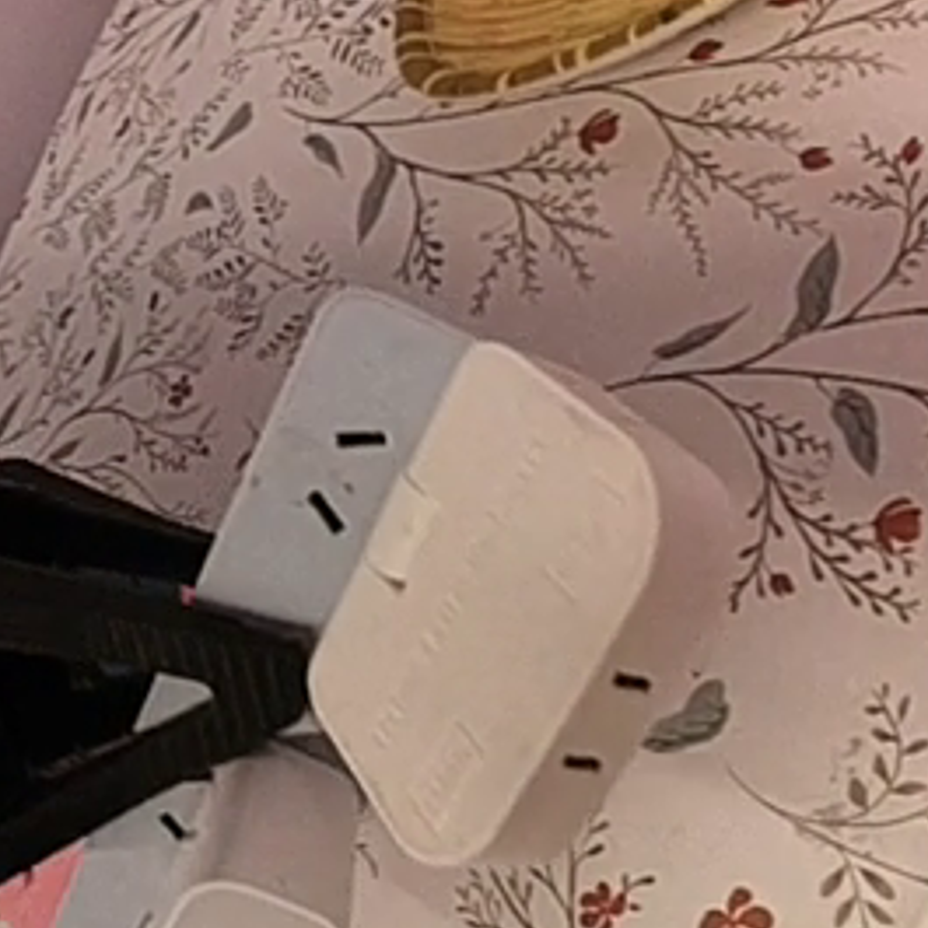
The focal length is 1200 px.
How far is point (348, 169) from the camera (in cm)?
43.8
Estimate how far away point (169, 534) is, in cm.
22.9
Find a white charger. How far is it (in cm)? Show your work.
Position in the image: (530, 600)
Edge pixels: (408, 852), (629, 411)
Size in pixels = sqrt((629 - 408)^2 + (852 - 411)^2) = 493 px
Physical size: about 6.5 cm
Depth = focal length * physical size / size in pixels = 1200 * 6.5 / 493 = 15.8 cm
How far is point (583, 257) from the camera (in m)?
0.337
